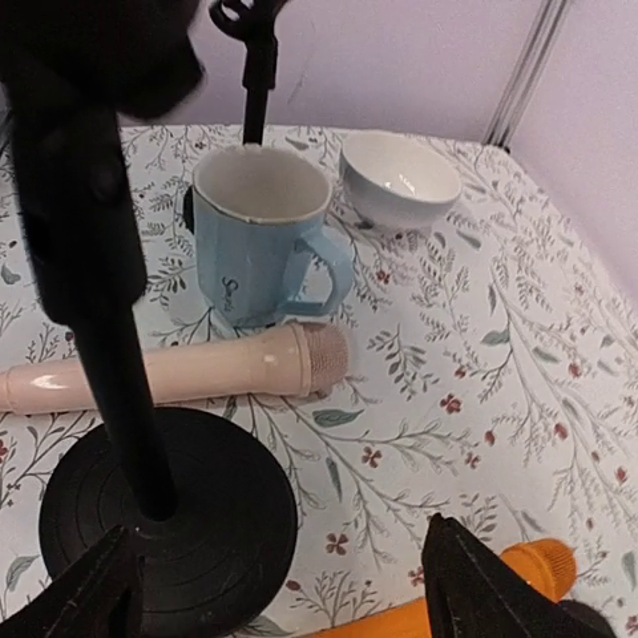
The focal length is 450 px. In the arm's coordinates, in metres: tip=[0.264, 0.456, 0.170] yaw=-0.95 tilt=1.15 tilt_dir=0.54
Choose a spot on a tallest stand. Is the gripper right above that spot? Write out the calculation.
Tallest stand: at (200, 492)
Going straight down, the gripper lands at: (248, 586)
Error right in the image ≈ -0.021 m
Error up in the image ≈ 0.040 m
Image right, in the arm's axes = (cos(yaw), sin(yaw)) = (cos(-0.95), sin(-0.95)) = (0.582, -0.813)
Image up, in the arm's axes = (-sin(yaw), cos(yaw)) = (0.813, 0.582)
Move = error right * image right + error up * image up = -0.021 * (0.582, -0.813) + 0.040 * (0.813, 0.582) = (0.020, 0.040) m
Goal = tip + move = (0.264, 0.456) + (0.020, 0.040) = (0.284, 0.496) m
Distance to move = sqrt(0.020^2 + 0.040^2) = 0.045 m
Lined up (within 0.02 m)? 0.045 >= 0.02, so no
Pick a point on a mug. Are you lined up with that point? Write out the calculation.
Mug: at (262, 200)
Going straight down, the gripper lands at: (248, 586)
Error right in the image ≈ 0.003 m
Error up in the image ≈ 0.222 m
Image right, in the arm's axes = (cos(yaw), sin(yaw)) = (cos(-0.95), sin(-0.95)) = (0.582, -0.813)
Image up, in the arm's axes = (-sin(yaw), cos(yaw)) = (0.813, 0.582)
Move = error right * image right + error up * image up = 0.003 * (0.582, -0.813) + 0.222 * (0.813, 0.582) = (0.182, 0.127) m
Goal = tip + move = (0.264, 0.456) + (0.182, 0.127) = (0.446, 0.583) m
Distance to move = sqrt(0.182^2 + 0.127^2) = 0.222 m
Lined up (within 0.02 m)? 0.222 >= 0.02, so no
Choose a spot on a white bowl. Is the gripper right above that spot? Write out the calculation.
White bowl: at (386, 200)
Going straight down, the gripper lands at: (248, 586)
Error right in the image ≈ 0.111 m
Error up in the image ≈ 0.291 m
Image right, in the arm's axes = (cos(yaw), sin(yaw)) = (cos(-0.95), sin(-0.95)) = (0.582, -0.813)
Image up, in the arm's axes = (-sin(yaw), cos(yaw)) = (0.813, 0.582)
Move = error right * image right + error up * image up = 0.111 * (0.582, -0.813) + 0.291 * (0.813, 0.582) = (0.301, 0.079) m
Goal = tip + move = (0.264, 0.456) + (0.301, 0.079) = (0.565, 0.535) m
Distance to move = sqrt(0.301^2 + 0.079^2) = 0.311 m
Lined up (within 0.02 m)? 0.311 >= 0.02, so no
